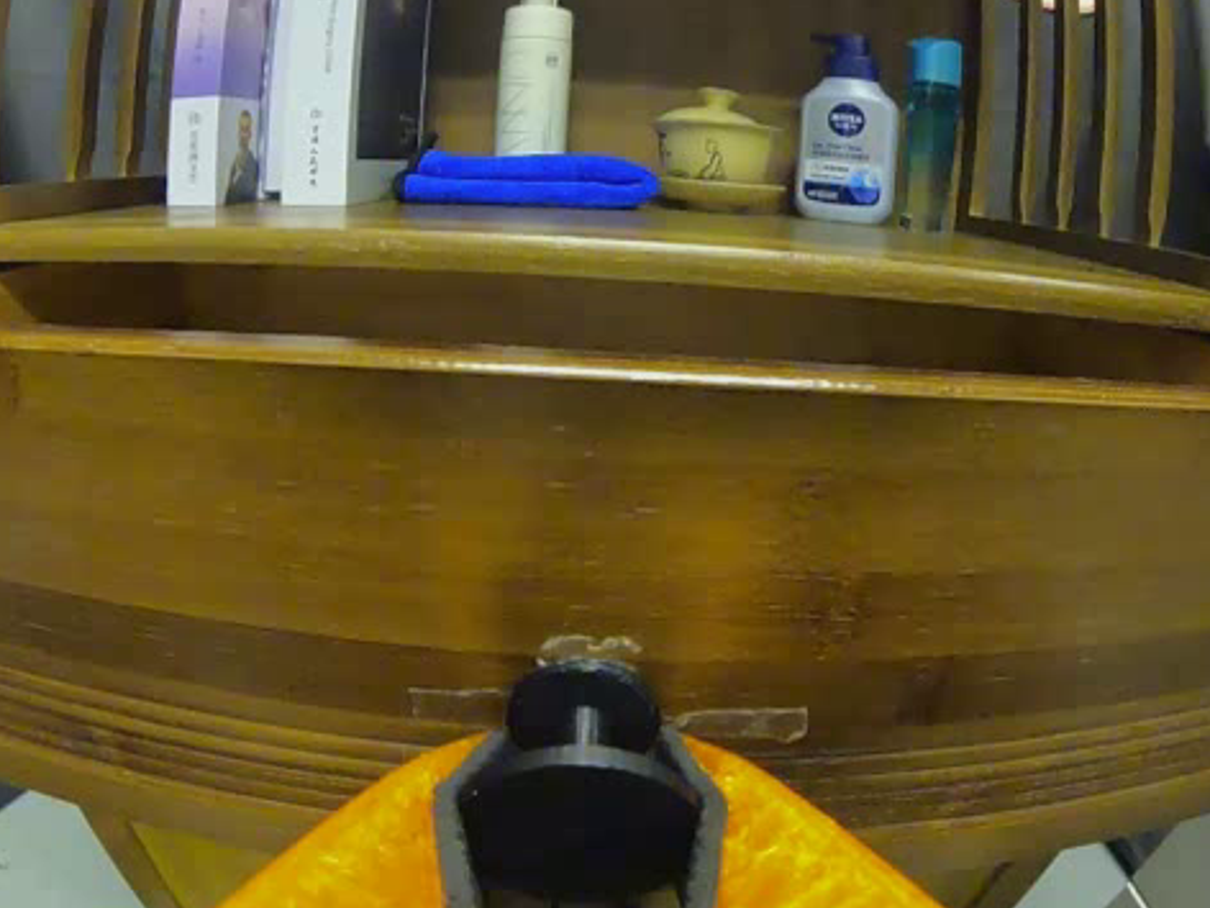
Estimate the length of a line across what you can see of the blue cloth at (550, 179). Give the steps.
Actual span ≈ 13.4 cm
Edge pixels: (403, 175), (657, 183)
Apparent span = sqrt((657 - 403)^2 + (183 - 175)^2) = 254 px
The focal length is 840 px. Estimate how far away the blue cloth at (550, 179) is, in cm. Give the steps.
Distance = focal length * actual span / apparent span = 840 * 13.4 / 254 = 44.3 cm
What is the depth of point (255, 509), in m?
0.135
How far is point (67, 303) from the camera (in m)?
0.306
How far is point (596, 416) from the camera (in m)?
0.129
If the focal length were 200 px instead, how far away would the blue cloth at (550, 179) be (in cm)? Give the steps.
Distance = focal length * actual span / apparent span = 200 * 13.4 / 254 = 10.6 cm
